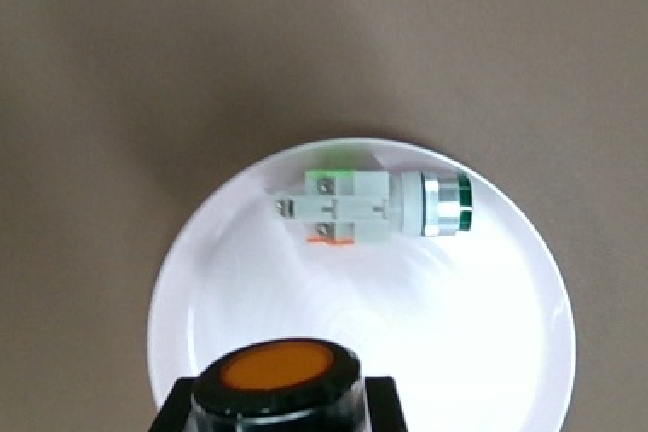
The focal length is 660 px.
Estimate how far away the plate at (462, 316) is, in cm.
28.5
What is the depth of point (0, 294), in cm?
31.2
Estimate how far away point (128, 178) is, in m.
0.306
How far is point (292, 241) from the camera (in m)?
0.298
